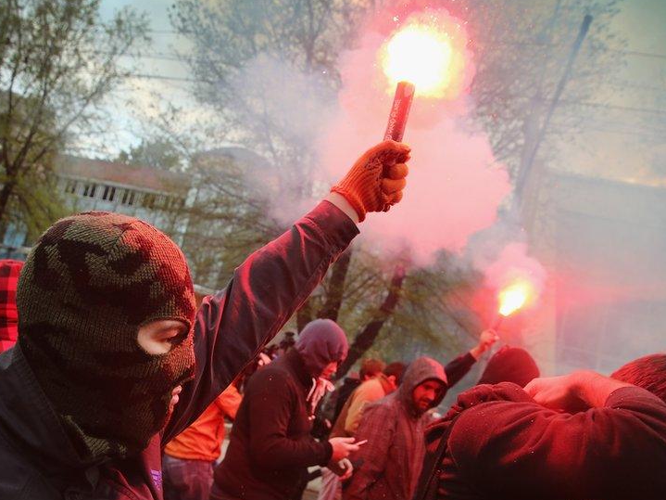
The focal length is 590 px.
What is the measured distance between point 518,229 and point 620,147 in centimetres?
537

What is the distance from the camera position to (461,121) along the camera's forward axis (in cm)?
826

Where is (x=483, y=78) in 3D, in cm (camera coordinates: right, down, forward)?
(230, -262, 921)

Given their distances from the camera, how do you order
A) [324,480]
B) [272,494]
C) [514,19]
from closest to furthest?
[272,494], [324,480], [514,19]

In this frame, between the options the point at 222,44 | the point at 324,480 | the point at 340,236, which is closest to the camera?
the point at 340,236

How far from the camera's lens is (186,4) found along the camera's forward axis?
413 inches

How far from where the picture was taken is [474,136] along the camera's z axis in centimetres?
838

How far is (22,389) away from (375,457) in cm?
291

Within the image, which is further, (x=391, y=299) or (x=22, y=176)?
(x=22, y=176)

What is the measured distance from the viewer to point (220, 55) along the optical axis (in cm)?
1032

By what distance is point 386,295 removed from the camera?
11480 millimetres

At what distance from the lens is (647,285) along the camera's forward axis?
46.7ft

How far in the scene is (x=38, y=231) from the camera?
52.3 ft

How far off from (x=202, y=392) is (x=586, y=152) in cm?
1335

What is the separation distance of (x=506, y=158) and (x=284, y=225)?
4214 mm

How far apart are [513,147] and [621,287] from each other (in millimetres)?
5949

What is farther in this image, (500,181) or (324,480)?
(500,181)

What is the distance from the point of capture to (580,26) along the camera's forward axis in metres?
9.85

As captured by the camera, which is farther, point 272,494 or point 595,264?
point 595,264

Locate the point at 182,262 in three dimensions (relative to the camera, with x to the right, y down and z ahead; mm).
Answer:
(-321, 28, 1232)

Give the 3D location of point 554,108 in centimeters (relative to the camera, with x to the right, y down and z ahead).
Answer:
(386, -247, 1064)

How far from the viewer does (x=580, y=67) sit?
1078 centimetres

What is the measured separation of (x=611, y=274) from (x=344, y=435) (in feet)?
38.1
